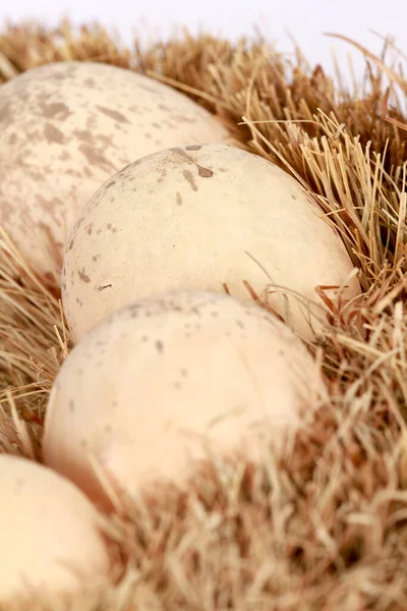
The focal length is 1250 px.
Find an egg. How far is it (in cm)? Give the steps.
Location: (202, 237)
Endpoints: (70, 239), (339, 237)
Apparent span = √((339 - 70)² + (239 - 237)²) = 269 px
Physical span ≈ 4.9 cm
Depth = focal length × physical span / apparent span = 1250 × 4.9 / 269 = 22.8 cm
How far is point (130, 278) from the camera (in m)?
0.226
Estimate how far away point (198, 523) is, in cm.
18.2
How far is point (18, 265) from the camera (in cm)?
27.6
